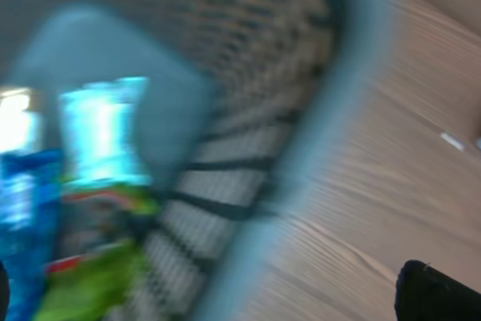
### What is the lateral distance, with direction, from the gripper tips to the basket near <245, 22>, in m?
right: 0.039 metres

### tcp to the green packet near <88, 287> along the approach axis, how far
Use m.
0.217 metres

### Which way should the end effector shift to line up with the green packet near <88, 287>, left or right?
left

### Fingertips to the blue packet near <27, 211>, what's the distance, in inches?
13.4 inches

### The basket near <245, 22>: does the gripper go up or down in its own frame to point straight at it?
up

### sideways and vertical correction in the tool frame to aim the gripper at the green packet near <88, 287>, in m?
left: 0.116 metres, down: 0.232 metres

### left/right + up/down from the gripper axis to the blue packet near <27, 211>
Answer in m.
left: 0.177 metres, down: 0.154 metres

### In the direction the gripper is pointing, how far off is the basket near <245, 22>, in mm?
243 millimetres

